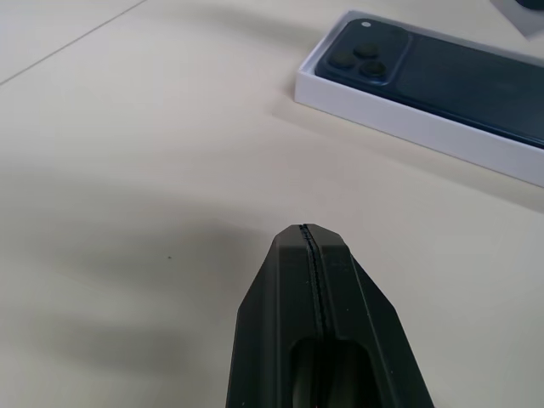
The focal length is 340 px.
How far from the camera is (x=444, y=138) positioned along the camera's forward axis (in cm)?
17.1

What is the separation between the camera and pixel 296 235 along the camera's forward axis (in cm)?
8.4

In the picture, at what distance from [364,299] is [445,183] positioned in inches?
5.00

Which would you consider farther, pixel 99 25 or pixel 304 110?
pixel 99 25

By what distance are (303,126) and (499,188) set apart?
0.105 metres

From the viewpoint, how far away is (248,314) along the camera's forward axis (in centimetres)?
7.0

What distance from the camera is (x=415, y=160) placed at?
0.174 m

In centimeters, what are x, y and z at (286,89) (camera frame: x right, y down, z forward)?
(0.9, -7.0, 20.2)

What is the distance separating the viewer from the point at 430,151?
0.177m

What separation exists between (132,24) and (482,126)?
235mm

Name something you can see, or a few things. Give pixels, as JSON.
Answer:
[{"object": "slim dark navy-blue phone", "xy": [443, 76]}]

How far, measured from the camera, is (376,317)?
0.062m

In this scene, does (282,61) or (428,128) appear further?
(282,61)

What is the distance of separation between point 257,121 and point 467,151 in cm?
11.1

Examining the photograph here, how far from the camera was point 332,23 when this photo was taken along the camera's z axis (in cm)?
24.2

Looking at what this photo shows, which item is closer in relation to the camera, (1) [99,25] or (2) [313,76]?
(2) [313,76]

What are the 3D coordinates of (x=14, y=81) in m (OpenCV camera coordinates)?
(-0.157, -0.076, 0.202)

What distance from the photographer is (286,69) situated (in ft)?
0.697
